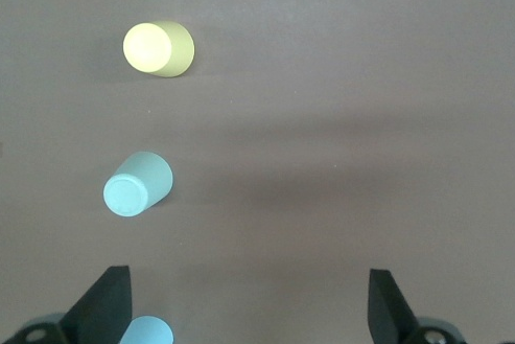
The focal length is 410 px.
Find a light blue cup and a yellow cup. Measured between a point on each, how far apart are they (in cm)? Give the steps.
Light blue cup: pixel (142, 181), depth ≈ 50.4 cm
Yellow cup: pixel (158, 48), depth ≈ 46.8 cm
Gap across the image ≈ 16.1 cm
Depth gap = 50.4 - 46.8 = 3.6 cm
Distance = √(gap across the image² + depth gap²) = √(16.1² + 3.6²) = 16.5 cm
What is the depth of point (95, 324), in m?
0.121
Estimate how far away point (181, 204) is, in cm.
58.7
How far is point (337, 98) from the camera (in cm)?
55.6
